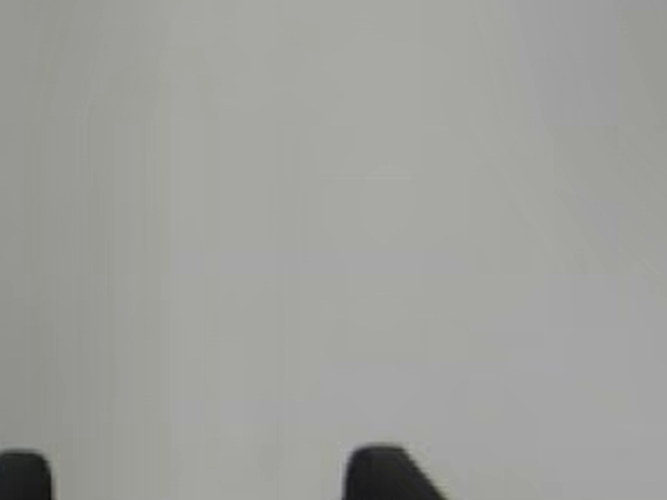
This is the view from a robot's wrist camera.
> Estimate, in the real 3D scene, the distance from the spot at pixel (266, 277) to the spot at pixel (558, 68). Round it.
13 cm.
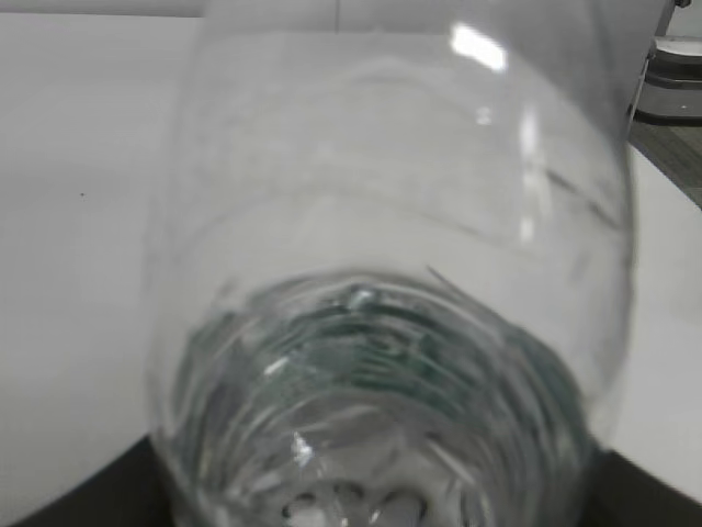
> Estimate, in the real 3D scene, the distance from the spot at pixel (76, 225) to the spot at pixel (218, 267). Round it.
8 cm.
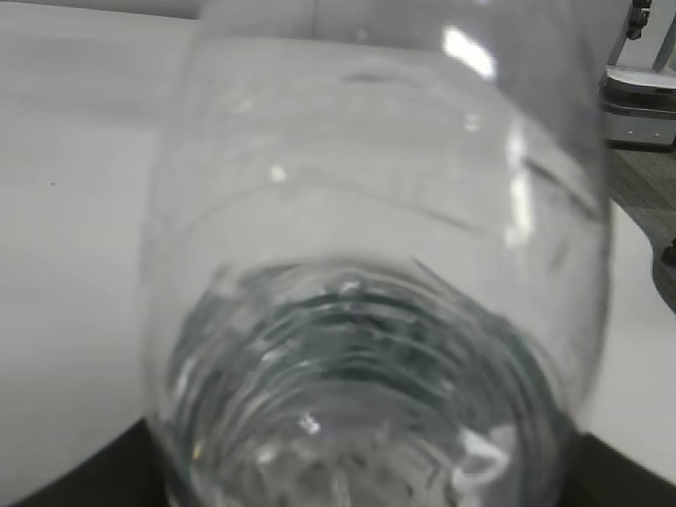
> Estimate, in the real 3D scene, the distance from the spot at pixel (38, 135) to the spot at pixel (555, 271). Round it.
32 cm.
